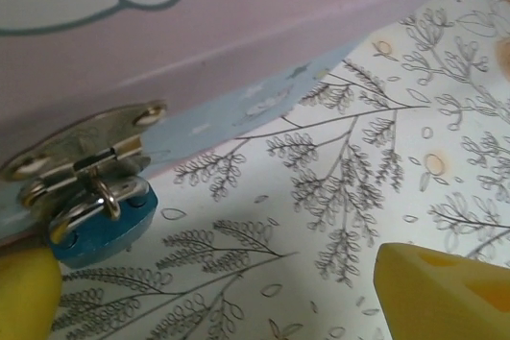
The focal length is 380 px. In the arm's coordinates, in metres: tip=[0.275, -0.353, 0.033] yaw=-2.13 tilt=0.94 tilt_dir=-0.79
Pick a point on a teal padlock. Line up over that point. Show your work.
Teal padlock: at (104, 227)
Spot straight below the gripper: (200, 268)
Gap right in the image ≈ -0.028 m
Gap up in the image ≈ 0.007 m
Image right, in the arm's axes = (cos(yaw), sin(yaw)) = (cos(-2.13), sin(-2.13)) = (-0.531, -0.848)
Image up, in the arm's axes = (-sin(yaw), cos(yaw)) = (0.848, -0.531)
Move = gap right * image right + gap up * image up = -0.028 * (-0.531, -0.848) + 0.007 * (0.848, -0.531) = (0.021, 0.020) m
Target = tip + move = (0.275, -0.353) + (0.021, 0.020) = (0.296, -0.333) m
Length of the move = sqrt(0.021^2 + 0.020^2) = 0.029 m
Lined up before moving (within 0.02 m)? 0.029 >= 0.02, so no
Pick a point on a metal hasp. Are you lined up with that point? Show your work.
Metal hasp: at (82, 152)
Spot straight below the gripper: (200, 268)
Gap right in the image ≈ -0.034 m
Gap up in the image ≈ 0.013 m
Image right, in the arm's axes = (cos(yaw), sin(yaw)) = (cos(-2.13), sin(-2.13)) = (-0.531, -0.848)
Image up, in the arm's axes = (-sin(yaw), cos(yaw)) = (0.848, -0.531)
Move = gap right * image right + gap up * image up = -0.034 * (-0.531, -0.848) + 0.013 * (0.848, -0.531) = (0.029, 0.022) m
Target = tip + move = (0.275, -0.353) + (0.029, 0.022) = (0.304, -0.331) m
Length of the move = sqrt(0.029^2 + 0.022^2) = 0.036 m
Lined up (within 0.02 m)? 0.036 >= 0.02, so no
